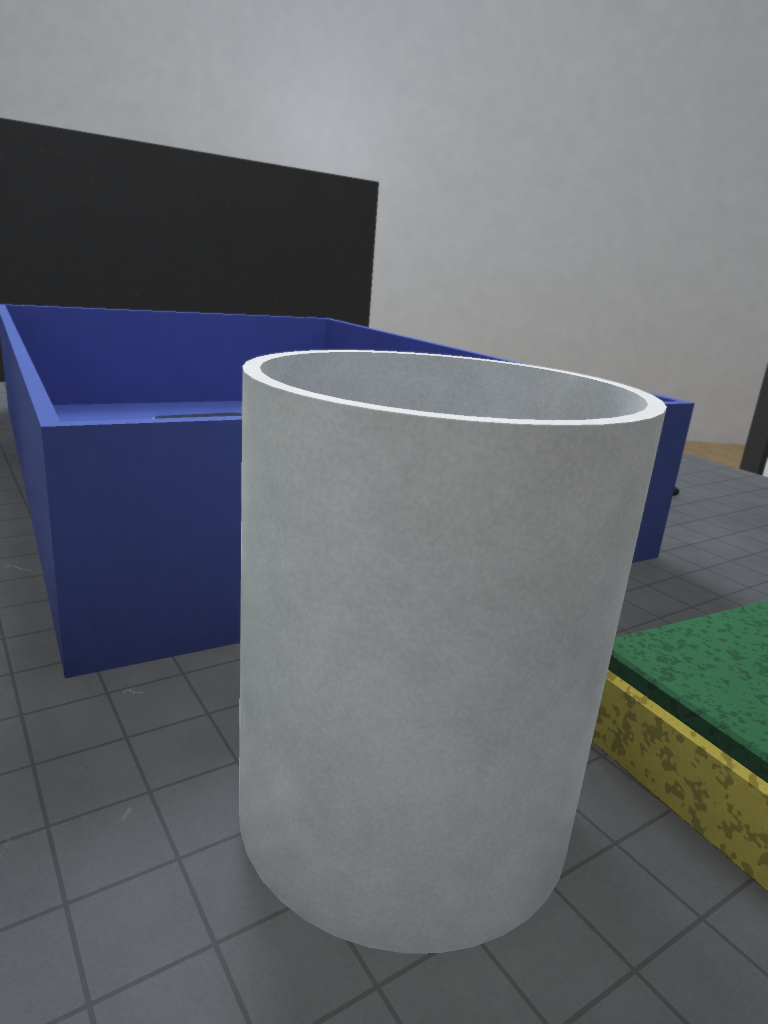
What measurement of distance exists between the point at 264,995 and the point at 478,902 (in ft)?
0.133

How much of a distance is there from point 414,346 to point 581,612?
39.4 centimetres

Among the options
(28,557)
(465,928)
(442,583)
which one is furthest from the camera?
(28,557)

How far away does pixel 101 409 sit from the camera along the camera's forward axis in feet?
1.675

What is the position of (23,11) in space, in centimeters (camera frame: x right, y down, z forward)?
(-166.7, -231.4, 310.3)

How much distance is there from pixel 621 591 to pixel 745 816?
69mm

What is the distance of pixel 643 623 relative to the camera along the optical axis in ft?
0.846

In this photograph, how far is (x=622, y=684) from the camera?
17.5 cm

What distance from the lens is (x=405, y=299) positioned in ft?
11.935

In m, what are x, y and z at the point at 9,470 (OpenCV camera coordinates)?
(-0.205, -0.023, 0.368)

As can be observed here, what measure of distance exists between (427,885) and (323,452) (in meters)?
0.080

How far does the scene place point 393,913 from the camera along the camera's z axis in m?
0.122

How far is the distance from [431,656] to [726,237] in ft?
13.937

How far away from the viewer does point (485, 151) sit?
134.39 inches

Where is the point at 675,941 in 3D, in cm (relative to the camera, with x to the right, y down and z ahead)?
(5.7, 8.4, 13.2)

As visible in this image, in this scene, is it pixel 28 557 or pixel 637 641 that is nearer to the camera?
pixel 637 641

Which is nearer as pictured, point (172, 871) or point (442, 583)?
point (442, 583)

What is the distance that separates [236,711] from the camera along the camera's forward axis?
18.8 cm

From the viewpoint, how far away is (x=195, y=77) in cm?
323.1

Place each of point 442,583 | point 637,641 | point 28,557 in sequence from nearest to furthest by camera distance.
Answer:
point 442,583 < point 637,641 < point 28,557

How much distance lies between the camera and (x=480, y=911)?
0.125 meters

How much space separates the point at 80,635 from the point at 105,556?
25 mm

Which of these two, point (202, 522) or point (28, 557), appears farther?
point (28, 557)
